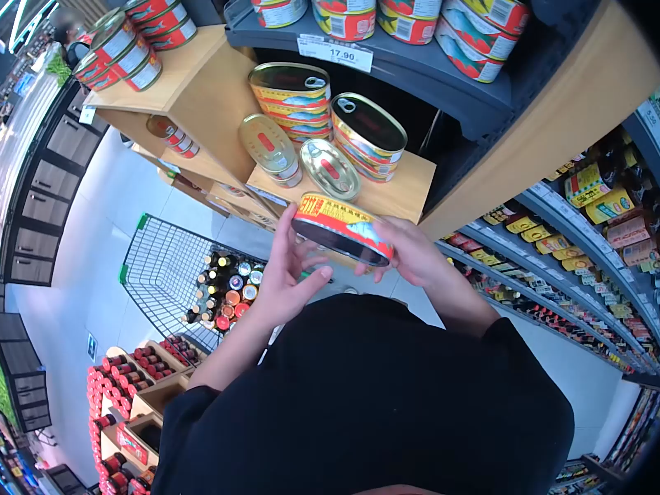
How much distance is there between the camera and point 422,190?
1.571 feet

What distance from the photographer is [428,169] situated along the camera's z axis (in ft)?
1.580

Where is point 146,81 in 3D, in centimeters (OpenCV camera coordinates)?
(-27.7, -25.7, 25.0)

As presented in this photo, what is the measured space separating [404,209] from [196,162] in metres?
0.566

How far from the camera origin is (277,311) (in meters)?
0.303

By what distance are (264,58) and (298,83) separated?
0.439 ft

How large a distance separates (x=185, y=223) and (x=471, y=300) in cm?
194.2

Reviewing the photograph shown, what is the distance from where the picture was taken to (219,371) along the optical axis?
12.63 inches

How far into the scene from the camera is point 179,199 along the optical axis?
1827 millimetres

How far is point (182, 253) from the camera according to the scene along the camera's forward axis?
1.177 meters

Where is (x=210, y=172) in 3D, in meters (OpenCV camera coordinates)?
(-0.326, -0.207, 0.620)

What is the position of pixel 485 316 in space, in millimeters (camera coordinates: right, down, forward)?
(247, 108, 336)

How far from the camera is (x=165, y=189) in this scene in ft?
6.327

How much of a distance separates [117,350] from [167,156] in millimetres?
1096

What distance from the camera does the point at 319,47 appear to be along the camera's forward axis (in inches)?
9.79

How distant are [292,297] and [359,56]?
30.9 centimetres

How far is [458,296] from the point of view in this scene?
32.6 cm

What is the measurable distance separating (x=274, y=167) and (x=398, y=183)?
0.784ft
